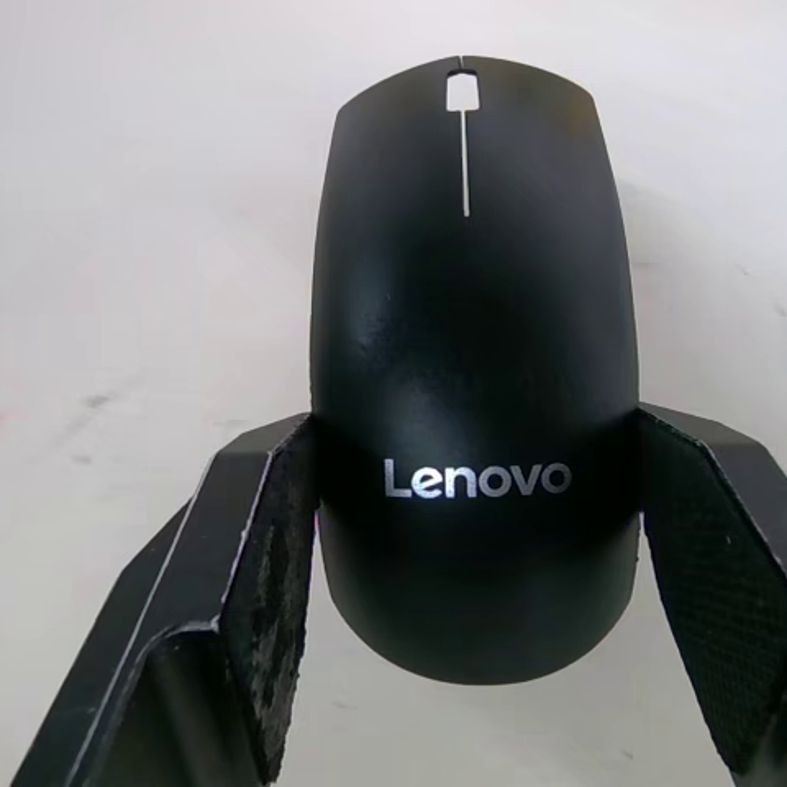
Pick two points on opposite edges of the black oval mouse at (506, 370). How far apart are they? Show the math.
Physical size ≈ 5.0 cm
Edges: (312, 370), (636, 370)
Size in pixels = 636 - 312 = 324 px
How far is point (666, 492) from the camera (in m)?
0.08
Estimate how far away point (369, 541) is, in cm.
8.9
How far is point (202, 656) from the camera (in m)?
0.06
